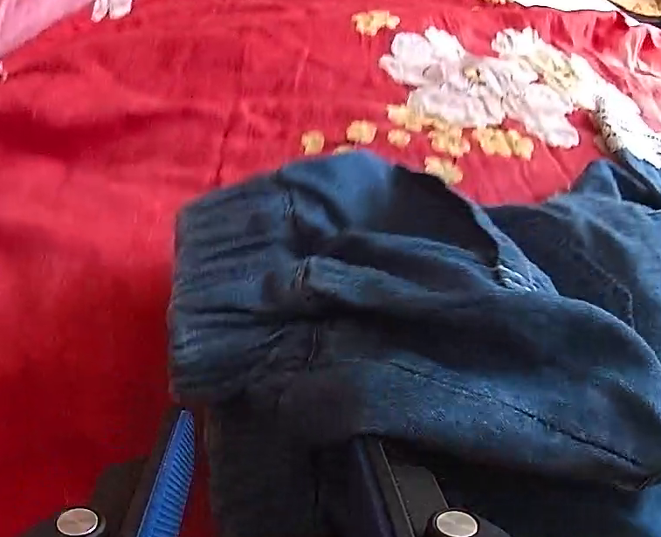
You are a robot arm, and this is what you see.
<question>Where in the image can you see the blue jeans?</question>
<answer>(x=483, y=331)</answer>
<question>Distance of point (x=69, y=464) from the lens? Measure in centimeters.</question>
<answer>15.3 cm</answer>
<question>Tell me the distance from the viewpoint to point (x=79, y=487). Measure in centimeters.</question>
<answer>14.8 cm</answer>
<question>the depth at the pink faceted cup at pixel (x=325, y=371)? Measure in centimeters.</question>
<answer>No pink faceted cup in this image</answer>
